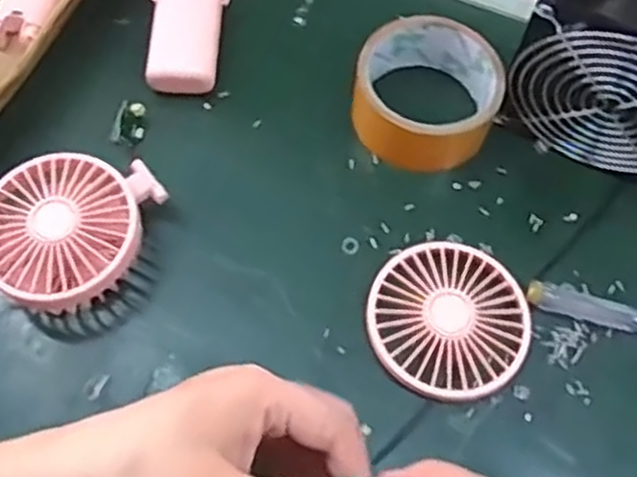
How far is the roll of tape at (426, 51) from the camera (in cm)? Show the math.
Endpoints: (427, 14), (427, 172)
Real size ~ 10.0 cm
Size in the image = 172 - 14 = 158 px
Focal length ~ 750 px
Depth = focal length * real size / size in the image = 750 * 10.0 / 158 = 47.5 cm
